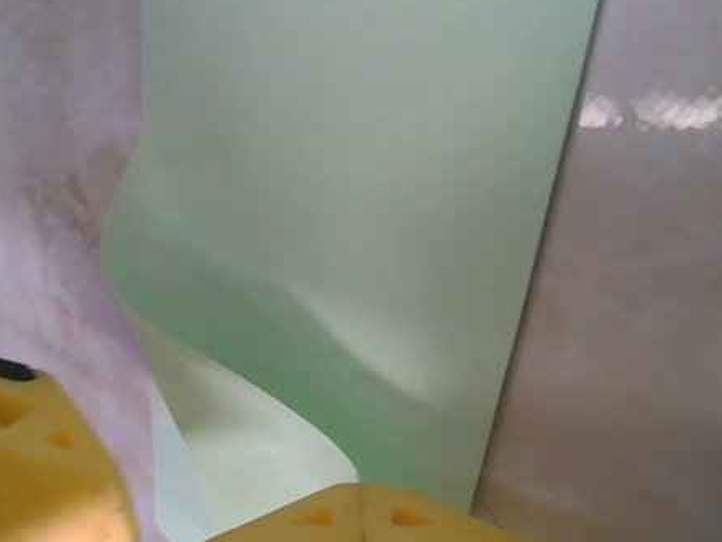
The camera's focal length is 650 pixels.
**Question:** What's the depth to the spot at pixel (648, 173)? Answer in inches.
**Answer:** About 2.6in.

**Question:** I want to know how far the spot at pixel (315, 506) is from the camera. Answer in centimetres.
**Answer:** The depth is 8.2cm.

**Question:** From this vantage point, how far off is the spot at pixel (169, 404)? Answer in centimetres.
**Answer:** 15.8cm, roughly.

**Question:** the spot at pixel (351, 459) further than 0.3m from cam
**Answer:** nope

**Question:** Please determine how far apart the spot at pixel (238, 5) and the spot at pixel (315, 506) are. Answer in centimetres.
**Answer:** About 7.9cm apart.

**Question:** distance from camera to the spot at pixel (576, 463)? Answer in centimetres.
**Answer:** The spot at pixel (576, 463) sits about 8.1cm away.

